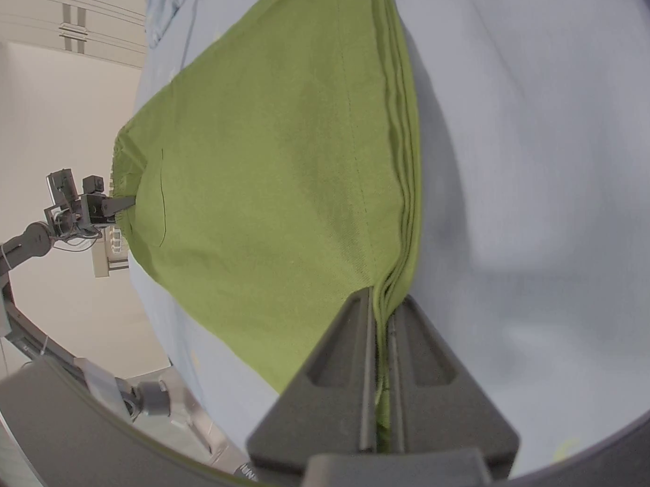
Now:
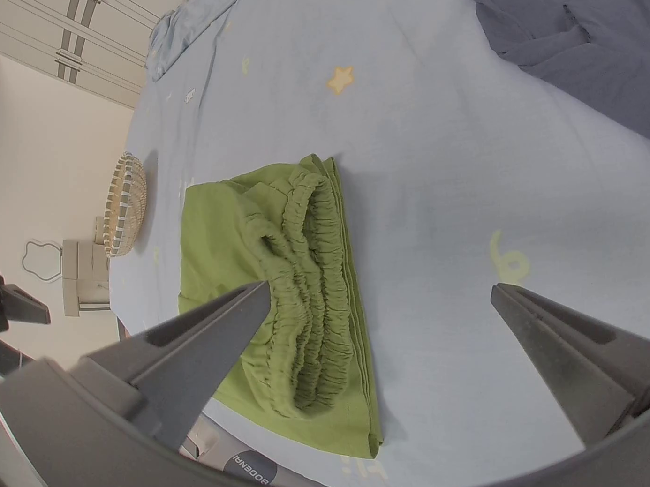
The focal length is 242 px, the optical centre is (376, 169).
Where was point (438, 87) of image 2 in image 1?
[553, 176]
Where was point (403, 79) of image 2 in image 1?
[468, 128]
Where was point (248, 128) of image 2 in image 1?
hidden
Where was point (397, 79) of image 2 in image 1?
[454, 125]
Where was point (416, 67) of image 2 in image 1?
[501, 101]
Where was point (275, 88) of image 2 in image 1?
hidden
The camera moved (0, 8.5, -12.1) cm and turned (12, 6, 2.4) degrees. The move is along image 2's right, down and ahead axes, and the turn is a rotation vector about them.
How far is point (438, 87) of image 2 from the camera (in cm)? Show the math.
Same point in image 1: (553, 176)
Lens distortion: too large to triangulate
Depth ~ 19.6 cm
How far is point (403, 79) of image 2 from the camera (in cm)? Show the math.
Same point in image 1: (468, 128)
Lens distortion: small
Without the rotation = (468, 128) rotated by (-12, -6, -2.4) degrees = (438, 176)
Shift in y = 176 - 79 = 97 px
Pixels from centre = 176 - 169 = 7 px
Depth = (focal length * move down - pixels from centre * move ahead) / shift = (242 * 8.5 - 7 * (-12.1)) / 97 = (2057 - (-84.7)) / 97 = 2141.7 / 97 = 22.1 cm
